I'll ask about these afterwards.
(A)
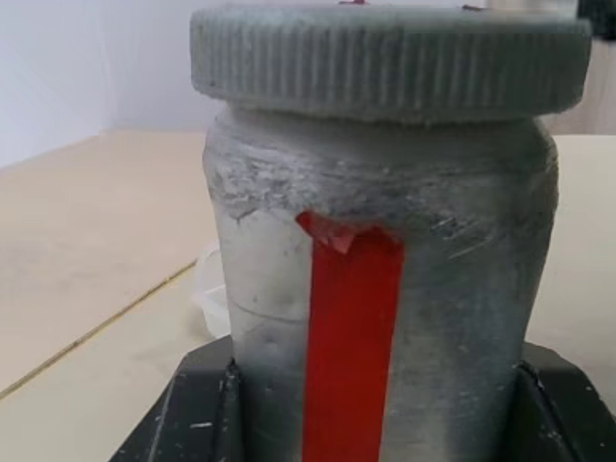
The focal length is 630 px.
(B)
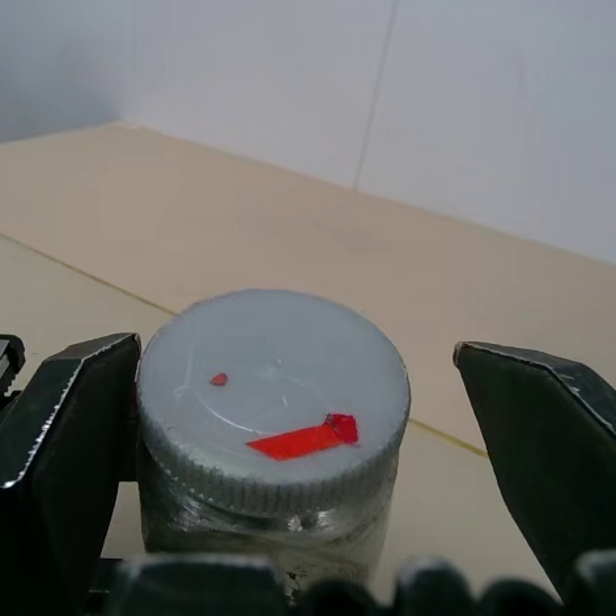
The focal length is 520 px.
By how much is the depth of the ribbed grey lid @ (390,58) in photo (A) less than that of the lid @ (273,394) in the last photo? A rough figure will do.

21 mm

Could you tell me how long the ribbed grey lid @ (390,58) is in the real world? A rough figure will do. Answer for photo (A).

42 mm

